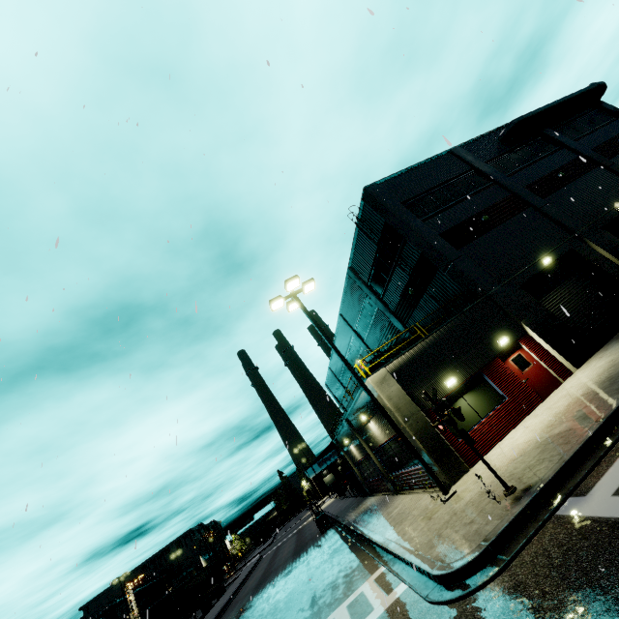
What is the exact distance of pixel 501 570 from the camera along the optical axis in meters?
5.62

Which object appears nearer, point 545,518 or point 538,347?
point 545,518

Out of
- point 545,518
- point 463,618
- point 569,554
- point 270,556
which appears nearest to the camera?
point 569,554

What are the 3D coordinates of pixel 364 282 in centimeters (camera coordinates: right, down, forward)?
(459, -223, 2600)

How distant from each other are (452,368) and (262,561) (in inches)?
1784

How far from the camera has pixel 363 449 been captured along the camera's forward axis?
19.9 metres

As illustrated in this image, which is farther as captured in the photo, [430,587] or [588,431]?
[588,431]

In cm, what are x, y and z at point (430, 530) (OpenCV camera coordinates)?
(351, 639, 895)

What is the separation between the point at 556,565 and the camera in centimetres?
487

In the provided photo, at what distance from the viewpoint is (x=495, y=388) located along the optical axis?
1352 cm

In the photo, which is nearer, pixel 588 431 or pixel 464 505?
pixel 588 431

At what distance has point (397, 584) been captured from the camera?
8.08 meters

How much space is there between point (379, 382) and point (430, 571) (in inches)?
276

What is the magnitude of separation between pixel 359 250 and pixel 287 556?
28506 mm

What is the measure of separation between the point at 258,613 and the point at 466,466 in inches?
551

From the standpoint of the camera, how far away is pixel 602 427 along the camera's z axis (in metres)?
7.34

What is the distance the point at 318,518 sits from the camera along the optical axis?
26.3 meters

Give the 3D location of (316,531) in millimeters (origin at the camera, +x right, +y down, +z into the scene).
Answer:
(712, 21773, 30359)

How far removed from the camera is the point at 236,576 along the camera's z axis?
4681cm

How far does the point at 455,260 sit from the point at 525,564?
14.3 meters

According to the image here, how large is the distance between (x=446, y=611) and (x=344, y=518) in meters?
19.5

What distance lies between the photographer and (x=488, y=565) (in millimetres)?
5949

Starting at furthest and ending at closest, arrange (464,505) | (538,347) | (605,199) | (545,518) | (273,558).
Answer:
1. (273,558)
2. (605,199)
3. (538,347)
4. (464,505)
5. (545,518)
